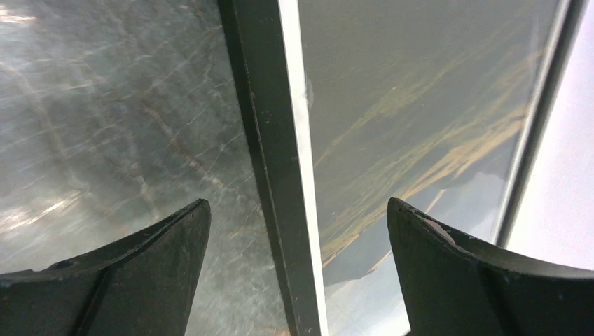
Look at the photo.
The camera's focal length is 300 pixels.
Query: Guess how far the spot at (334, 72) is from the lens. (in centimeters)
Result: roughly 18 cm
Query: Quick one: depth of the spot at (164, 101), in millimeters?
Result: roughly 136 mm
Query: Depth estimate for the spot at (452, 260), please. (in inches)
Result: roughly 3 in
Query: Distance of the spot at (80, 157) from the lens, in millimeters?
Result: roughly 127 mm
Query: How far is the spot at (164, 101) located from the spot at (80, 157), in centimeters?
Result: roughly 4 cm
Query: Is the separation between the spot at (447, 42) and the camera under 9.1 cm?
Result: no
